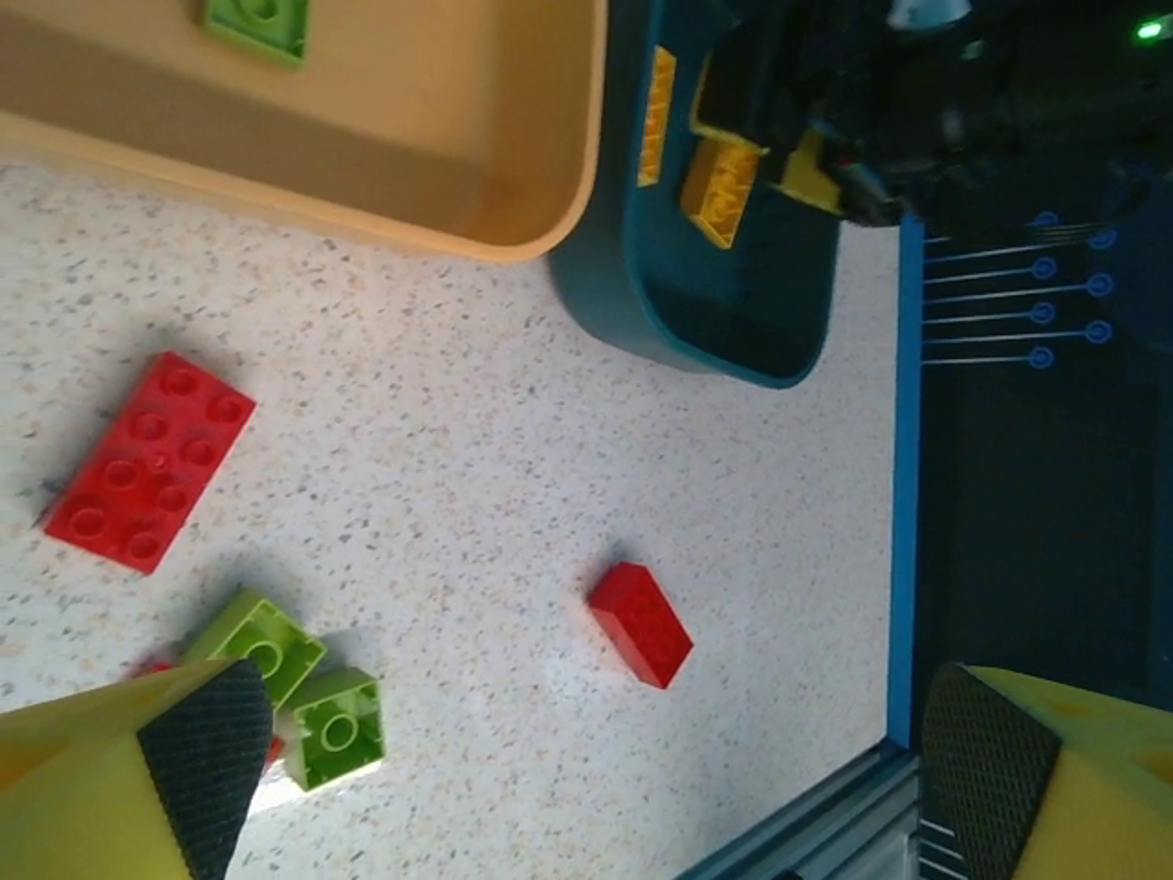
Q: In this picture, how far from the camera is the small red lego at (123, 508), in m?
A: 0.213m or so.
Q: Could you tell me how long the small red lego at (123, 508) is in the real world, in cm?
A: About 6.3cm, I think.
